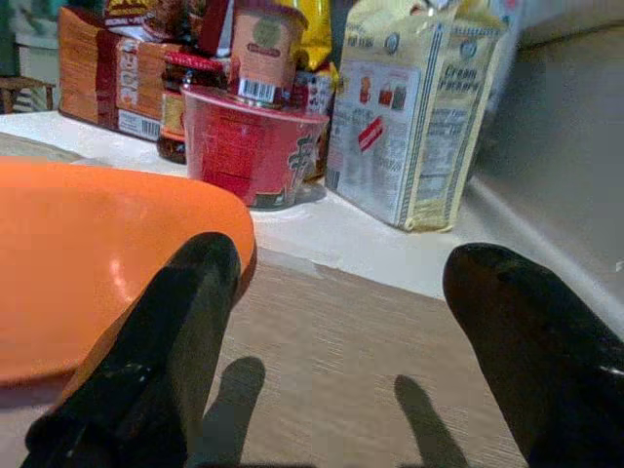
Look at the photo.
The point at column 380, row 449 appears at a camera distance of 0.136 m.
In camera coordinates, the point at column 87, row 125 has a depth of 0.476 m.
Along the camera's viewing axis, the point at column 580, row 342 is 0.062 m out.
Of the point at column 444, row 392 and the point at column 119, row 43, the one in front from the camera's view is the point at column 444, row 392.
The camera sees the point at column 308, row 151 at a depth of 0.342 m.
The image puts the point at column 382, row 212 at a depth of 0.376 m.
